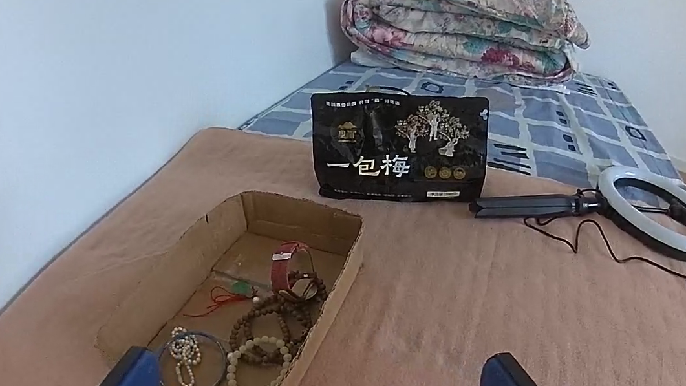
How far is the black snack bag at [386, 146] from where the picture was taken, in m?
The camera is 0.519 m from the black snack bag at [386, 146].
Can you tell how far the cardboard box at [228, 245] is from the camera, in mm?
Roughly 479 mm from the viewpoint.
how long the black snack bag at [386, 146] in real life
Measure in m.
My estimate is 0.234 m.
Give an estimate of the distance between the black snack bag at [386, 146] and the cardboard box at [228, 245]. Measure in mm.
Somewhere around 243 mm.
